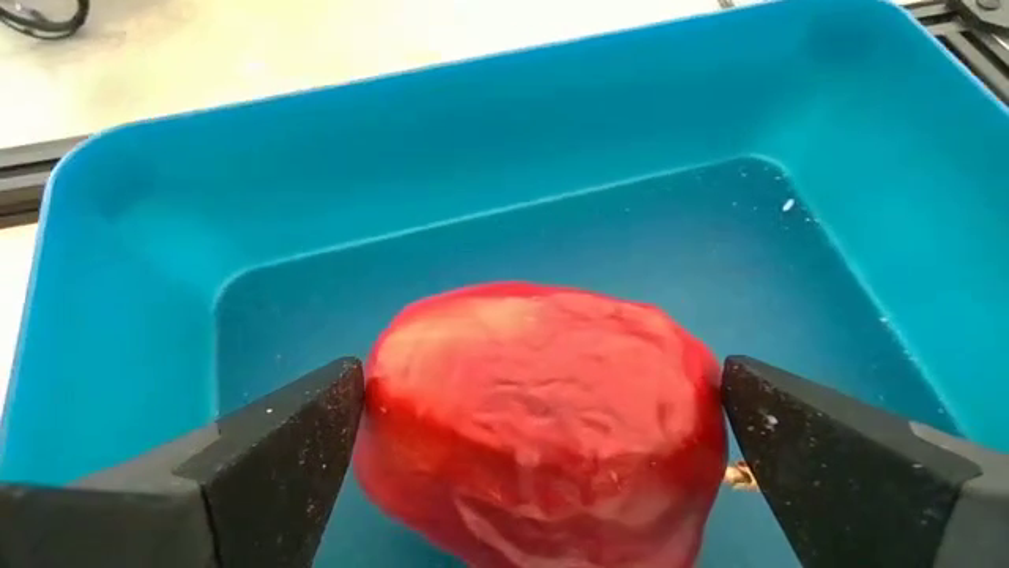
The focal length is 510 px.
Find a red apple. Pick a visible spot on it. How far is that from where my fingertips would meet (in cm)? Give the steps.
Where the fingertips would meet: at (552, 373), depth ≈ 10.9 cm
Red apple: at (536, 412), depth ≈ 9.5 cm
Forward = object depth - fingertip depth = 9.5 - 10.9 = -1.4 cm
Right of the fingertips ≈ -0.4 cm
Down from the fingertips ≈ 0.5 cm
Distance = √(forward² + right² + down²) = √((-1.4)² + (-0.4)² + 0.5²) = 1.5 cm
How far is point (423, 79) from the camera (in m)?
0.17
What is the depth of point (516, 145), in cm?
20.5
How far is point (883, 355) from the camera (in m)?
0.18
